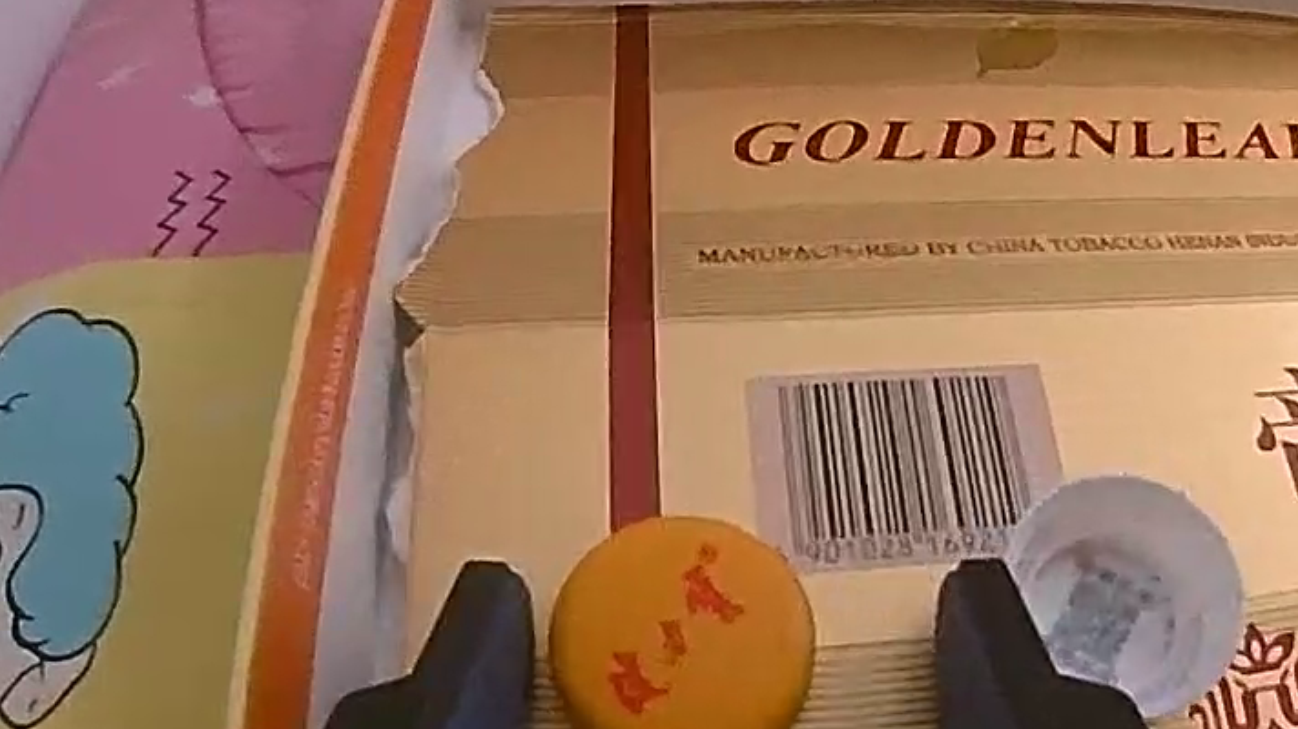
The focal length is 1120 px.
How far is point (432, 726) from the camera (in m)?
0.089
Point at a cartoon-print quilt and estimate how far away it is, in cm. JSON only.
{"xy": [30, 684], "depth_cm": 12.4}
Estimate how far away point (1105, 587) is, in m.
0.131
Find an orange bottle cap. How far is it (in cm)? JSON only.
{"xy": [679, 635], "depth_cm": 11.7}
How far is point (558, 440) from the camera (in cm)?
14.4
